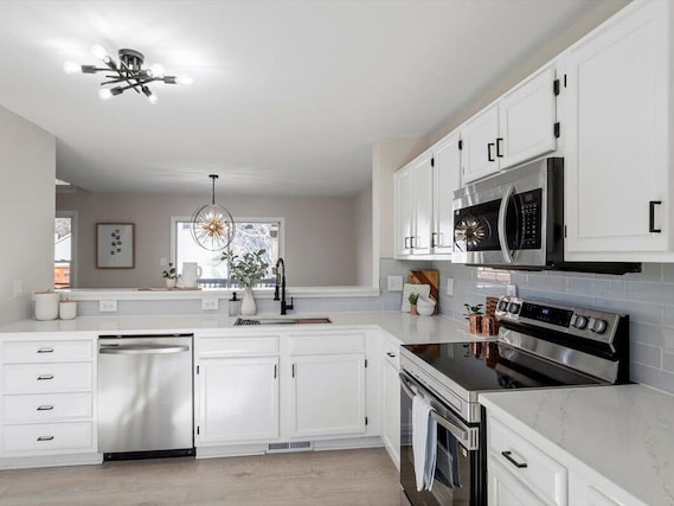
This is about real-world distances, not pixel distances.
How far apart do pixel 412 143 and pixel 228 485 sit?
9.49 feet

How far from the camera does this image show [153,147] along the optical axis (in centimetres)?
396

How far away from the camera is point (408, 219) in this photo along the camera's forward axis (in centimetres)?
317

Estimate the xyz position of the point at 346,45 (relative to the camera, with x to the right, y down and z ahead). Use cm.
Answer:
(5, -102, 204)

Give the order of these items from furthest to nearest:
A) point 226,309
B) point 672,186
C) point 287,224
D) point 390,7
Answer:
point 287,224, point 226,309, point 390,7, point 672,186

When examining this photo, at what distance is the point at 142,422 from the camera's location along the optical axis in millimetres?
2629

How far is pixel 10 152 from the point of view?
9.44ft

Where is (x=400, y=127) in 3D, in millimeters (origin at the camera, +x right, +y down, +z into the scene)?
(509, -1002, 3307)

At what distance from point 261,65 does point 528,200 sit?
1.56 m

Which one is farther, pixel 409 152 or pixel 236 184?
pixel 236 184

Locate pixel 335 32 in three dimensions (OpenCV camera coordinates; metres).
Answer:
(-0.01, -1.03, 1.92)

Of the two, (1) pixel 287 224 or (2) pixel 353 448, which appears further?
(1) pixel 287 224

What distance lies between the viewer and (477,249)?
6.52 feet

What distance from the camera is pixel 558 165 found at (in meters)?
1.49

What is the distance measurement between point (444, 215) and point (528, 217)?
3.14ft

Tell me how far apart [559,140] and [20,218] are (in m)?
3.48

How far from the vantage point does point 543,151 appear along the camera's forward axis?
158cm

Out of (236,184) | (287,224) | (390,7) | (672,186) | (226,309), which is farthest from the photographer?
(287,224)

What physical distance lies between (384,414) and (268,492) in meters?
0.85

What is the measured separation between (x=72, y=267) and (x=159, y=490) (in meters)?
5.28

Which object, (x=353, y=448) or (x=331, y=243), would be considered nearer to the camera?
(x=353, y=448)

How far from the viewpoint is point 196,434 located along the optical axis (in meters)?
2.69

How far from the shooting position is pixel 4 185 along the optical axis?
9.26 feet
